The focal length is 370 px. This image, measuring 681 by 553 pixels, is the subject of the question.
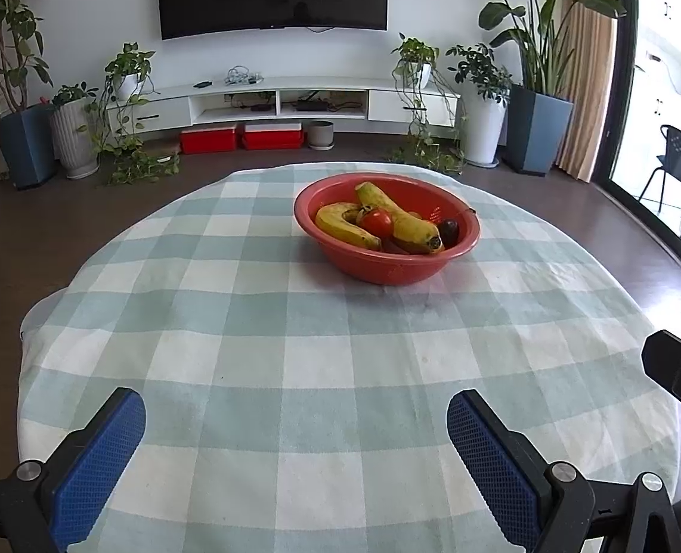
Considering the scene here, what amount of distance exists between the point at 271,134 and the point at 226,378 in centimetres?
223.0

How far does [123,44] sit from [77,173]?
38.75 inches

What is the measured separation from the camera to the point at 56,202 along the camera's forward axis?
1797 millimetres

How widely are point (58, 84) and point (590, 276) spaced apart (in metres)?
3.16

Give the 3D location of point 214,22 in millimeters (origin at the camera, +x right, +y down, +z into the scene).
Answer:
(-729, -1606, 1808)

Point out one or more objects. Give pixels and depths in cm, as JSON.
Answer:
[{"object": "white cabinet", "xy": [283, 103], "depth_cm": 226.6}, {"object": "red bowl", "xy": [402, 270], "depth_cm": 36.5}, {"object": "tomato", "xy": [377, 223], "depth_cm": 37.5}, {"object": "dark fruit", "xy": [450, 231], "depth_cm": 41.6}, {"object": "green-and-white checked cloth", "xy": [307, 383], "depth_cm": 29.3}]

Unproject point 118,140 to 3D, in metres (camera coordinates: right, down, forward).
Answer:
(-1.441, -0.931, 2.008)

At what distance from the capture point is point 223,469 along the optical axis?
0.22 metres

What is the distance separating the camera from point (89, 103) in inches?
72.35

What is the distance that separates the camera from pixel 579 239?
66.22 inches

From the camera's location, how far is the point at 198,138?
2.20m

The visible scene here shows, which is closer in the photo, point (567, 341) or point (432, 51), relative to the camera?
point (567, 341)

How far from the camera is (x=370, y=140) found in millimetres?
2491

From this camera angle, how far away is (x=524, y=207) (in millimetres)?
1901

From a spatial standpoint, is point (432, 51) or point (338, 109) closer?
point (432, 51)

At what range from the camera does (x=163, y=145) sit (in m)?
2.22

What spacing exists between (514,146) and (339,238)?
8.128ft

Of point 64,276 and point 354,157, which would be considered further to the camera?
point 354,157
